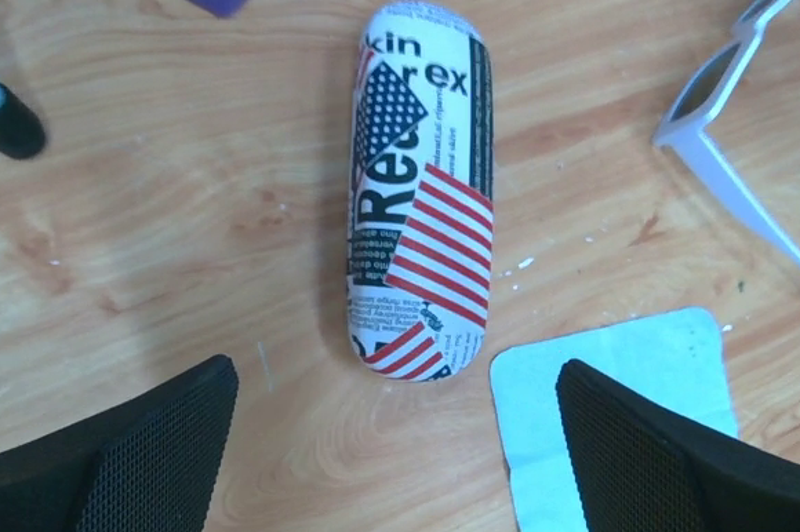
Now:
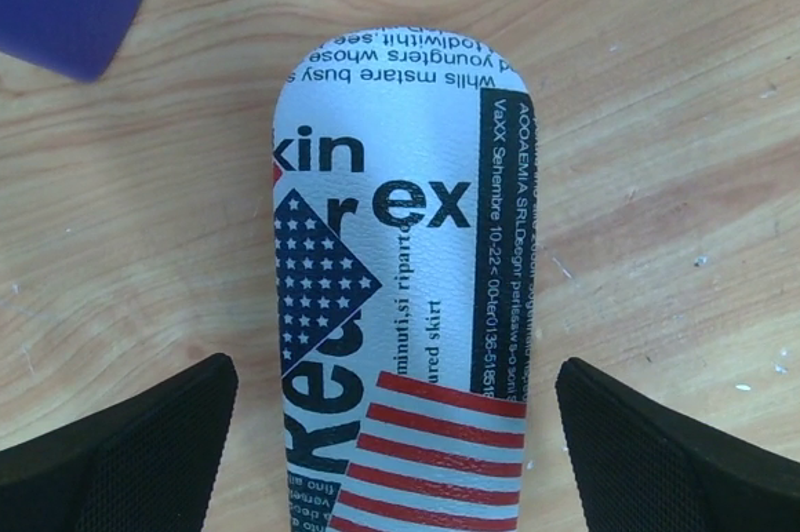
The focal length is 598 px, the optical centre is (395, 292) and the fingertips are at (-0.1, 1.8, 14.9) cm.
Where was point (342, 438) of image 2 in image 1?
[404, 201]
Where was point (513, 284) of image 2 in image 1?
[486, 132]
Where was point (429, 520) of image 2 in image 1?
[451, 265]
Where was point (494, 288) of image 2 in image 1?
[479, 131]
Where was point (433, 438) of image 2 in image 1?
[452, 210]
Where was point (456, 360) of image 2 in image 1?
[462, 165]
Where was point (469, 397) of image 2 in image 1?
[469, 189]
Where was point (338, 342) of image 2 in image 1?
[405, 142]
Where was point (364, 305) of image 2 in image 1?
[420, 123]
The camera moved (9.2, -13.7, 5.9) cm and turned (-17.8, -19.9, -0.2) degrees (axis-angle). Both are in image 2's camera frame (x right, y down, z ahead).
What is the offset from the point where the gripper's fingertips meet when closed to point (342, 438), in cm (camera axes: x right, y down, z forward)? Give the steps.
Same point in image 1: (404, 201)
Lens distortion: small
Without the rotation = (404, 201) rotated by (17.8, 19.9, 0.2) degrees = (638, -22)
Disparity in y = -22 − 438 = -460 px
Pixels from centre = -22 − 292 = -314 px
Depth = (focal length × move down − pixels from centre × move ahead) ÷ disparity = (598 × (-13.7) − (-314) × 5.9) ÷ (-460) = (-8192.6 − (-1852.6)) ÷ (-460) = -6340 ÷ (-460) = 13.8 cm
Right of the camera = (x − centre x) × depth ÷ focal length = (342 − 395) × 13.8 ÷ 598 = -1.2 cm
Down from the camera = (y − centre y) × depth ÷ focal length = (438 − 292) × 13.8 ÷ 598 = 3.4 cm
From the fingertips = (right, down, depth) − fingertips = (-1.2, 3.4, 13.8) − (-0.1, 1.8, 14.9) = (-1.1, 1.6, -1.1) cm
Would the fingertips close on that exact spot? yes
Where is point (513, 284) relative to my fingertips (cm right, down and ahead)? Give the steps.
Same point in image 1: (486, 132)
Lens distortion: small
Without the rotation = (486, 132) rotated by (17.8, 19.9, 0.2) degrees = (760, -136)
Disparity in y = -136 − 284 = -420 px
Pixels from centre = -136 − 292 = -428 px
Depth = (focal length × move down − pixels from centre × move ahead) ÷ disparity = (598 × (-13.7) − (-428) × 5.9) ÷ (-420) = (-8192.6 − (-2525.2)) ÷ (-420) = -5667.4 ÷ (-420) = 13.5 cm
Right of the camera = (x − centre x) × depth ÷ focal length = (513 − 395) × 13.5 ÷ 598 = 2.7 cm
Down from the camera = (y − centre y) × depth ÷ focal length = (284 − 292) × 13.5 ÷ 598 = -0.2 cm
From the fingertips = (right, down, depth) − fingertips = (2.7, -0.2, 13.5) − (-0.1, 1.8, 14.9) = (2.8, -2.0, -1.4) cm
Would the fingertips close on that exact spot? no
